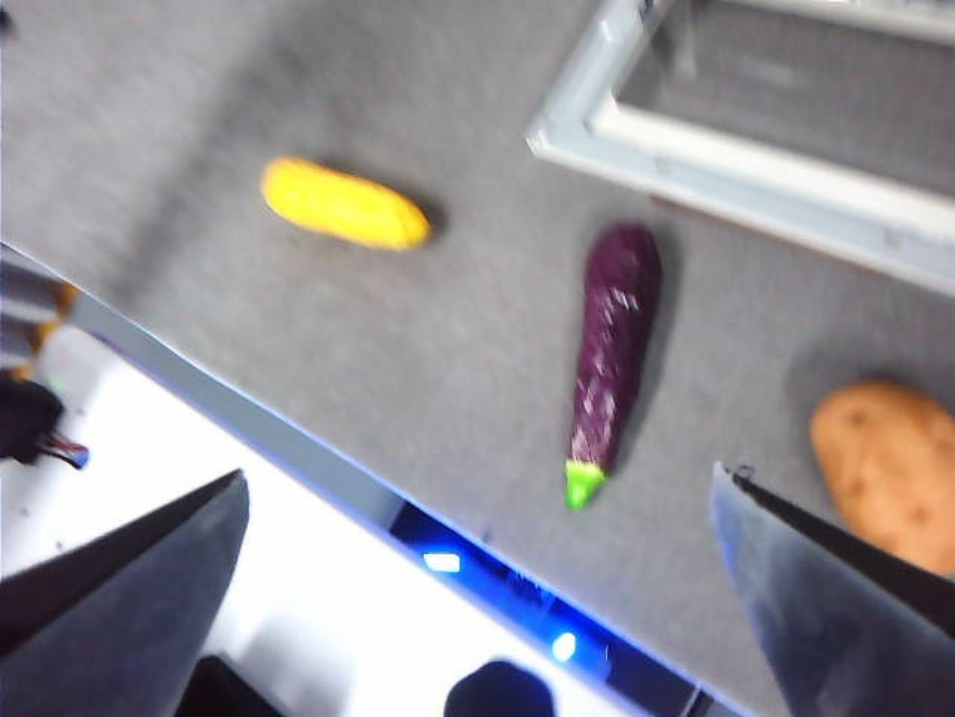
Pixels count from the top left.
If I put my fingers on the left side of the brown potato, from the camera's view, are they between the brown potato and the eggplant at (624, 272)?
yes
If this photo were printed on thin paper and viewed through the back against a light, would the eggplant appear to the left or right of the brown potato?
right
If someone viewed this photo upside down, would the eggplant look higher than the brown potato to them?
no
